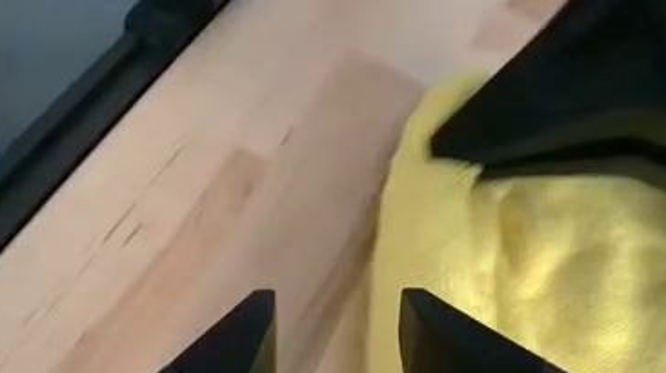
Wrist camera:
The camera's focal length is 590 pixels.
Q: Gripper aimed at the yellow towel seen at (566, 257), within 4.5 centimetres? (yes/no)
A: No
Q: how far do I still have to push forward to be even with the yellow towel seen at (566, 257)
A: 8.3 centimetres
